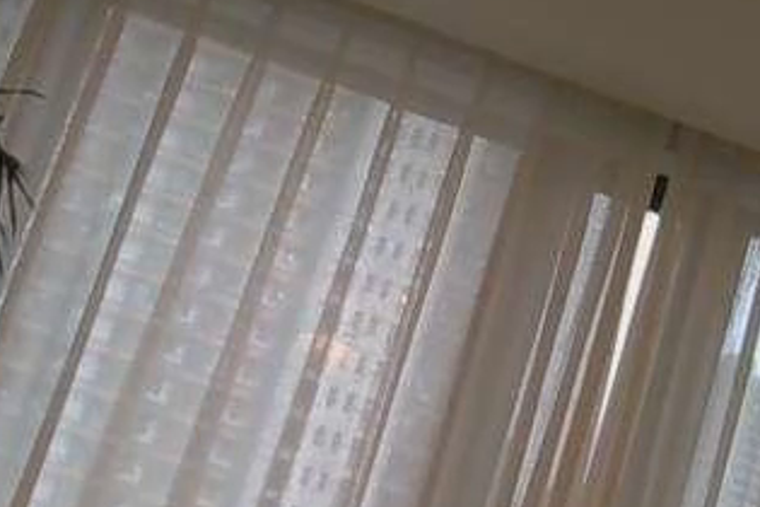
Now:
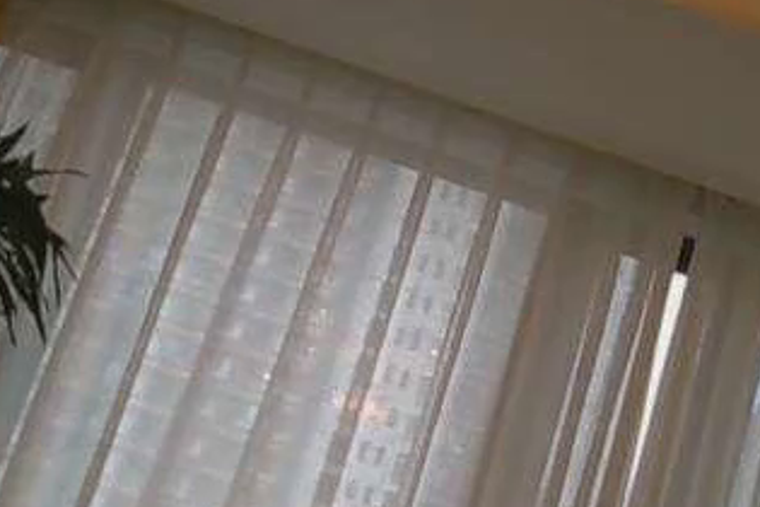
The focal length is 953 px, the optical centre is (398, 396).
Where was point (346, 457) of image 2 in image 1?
[312, 403]
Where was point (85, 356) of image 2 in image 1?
[45, 288]
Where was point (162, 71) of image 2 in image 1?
out of view
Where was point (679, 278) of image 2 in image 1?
[651, 218]
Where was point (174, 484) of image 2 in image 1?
[138, 420]
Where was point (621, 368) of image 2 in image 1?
[592, 306]
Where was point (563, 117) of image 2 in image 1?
[538, 46]
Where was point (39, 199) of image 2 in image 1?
out of view
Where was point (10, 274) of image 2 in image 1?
out of view
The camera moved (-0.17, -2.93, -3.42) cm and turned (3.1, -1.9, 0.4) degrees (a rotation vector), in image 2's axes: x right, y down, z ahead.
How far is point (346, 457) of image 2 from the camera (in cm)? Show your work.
In image 1: (312, 403)
Lens distortion: small
Without the rotation = (312, 403) rotated by (-3.1, 1.9, -0.4) degrees = (344, 455)
Parallax in x = 344 - 346 = -2 px, too small to triangulate
Depth ≈ 245.8 cm
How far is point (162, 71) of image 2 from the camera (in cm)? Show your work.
In image 1: out of view, so can't triangulate
Depth ≈ 258.1 cm
